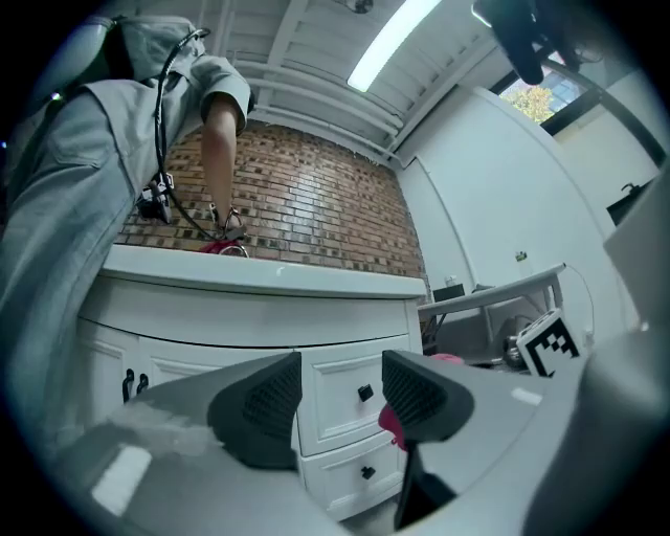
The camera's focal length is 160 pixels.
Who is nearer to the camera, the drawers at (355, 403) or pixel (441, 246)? The drawers at (355, 403).
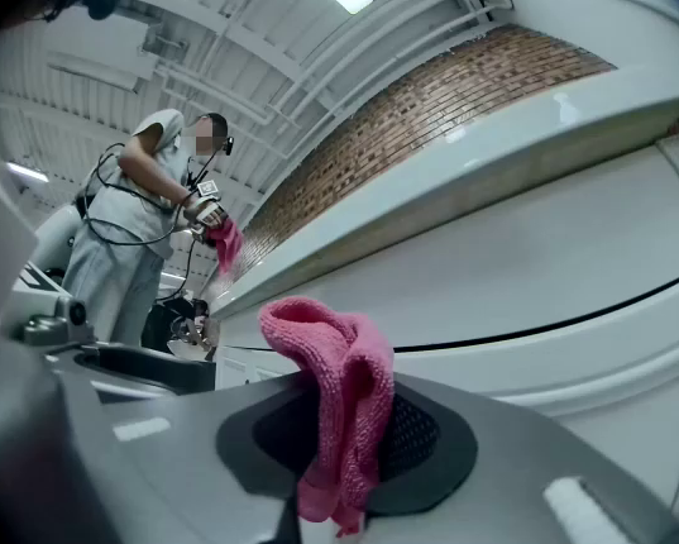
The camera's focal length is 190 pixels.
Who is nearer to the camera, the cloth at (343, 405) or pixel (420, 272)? The cloth at (343, 405).
